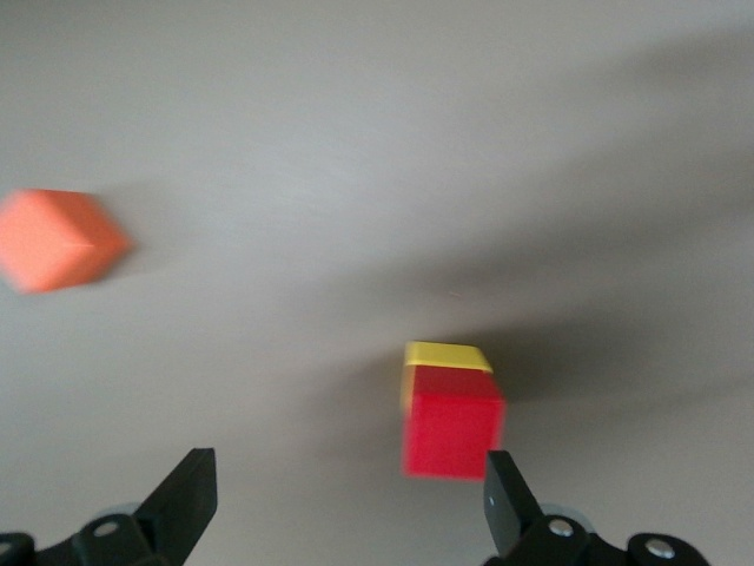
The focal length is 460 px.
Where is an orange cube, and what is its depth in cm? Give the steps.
Location: (61, 242)
Edges: (65, 191), (65, 287)
Apparent span = 287 - 191 = 96 px
True span ≈ 6.3 cm
Depth = focal length · true span / apparent span = 460 · 6.3 / 96 = 30.2 cm
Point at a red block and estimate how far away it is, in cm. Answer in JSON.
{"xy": [454, 421], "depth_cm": 23.2}
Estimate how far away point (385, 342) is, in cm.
32.5
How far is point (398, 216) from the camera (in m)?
0.308
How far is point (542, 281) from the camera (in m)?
0.312
